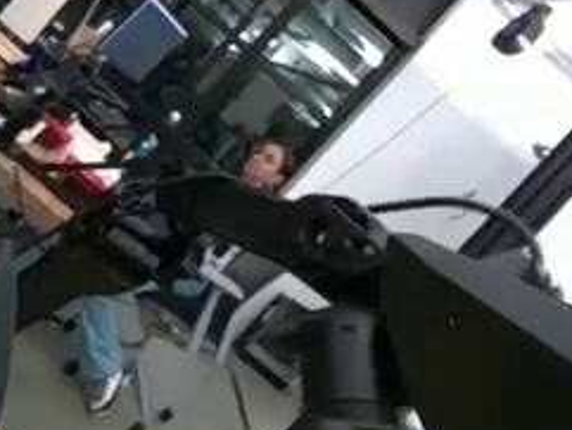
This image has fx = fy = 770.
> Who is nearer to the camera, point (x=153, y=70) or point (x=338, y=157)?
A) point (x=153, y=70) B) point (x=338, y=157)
A
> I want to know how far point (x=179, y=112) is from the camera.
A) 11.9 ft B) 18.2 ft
A
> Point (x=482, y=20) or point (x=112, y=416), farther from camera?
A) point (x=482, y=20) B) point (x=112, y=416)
A
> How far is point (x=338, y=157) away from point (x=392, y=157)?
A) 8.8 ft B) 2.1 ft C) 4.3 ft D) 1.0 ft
D
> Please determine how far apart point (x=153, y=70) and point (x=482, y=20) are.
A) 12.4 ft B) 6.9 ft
B
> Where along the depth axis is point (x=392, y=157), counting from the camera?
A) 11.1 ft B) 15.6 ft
B
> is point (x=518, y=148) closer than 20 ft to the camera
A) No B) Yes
B
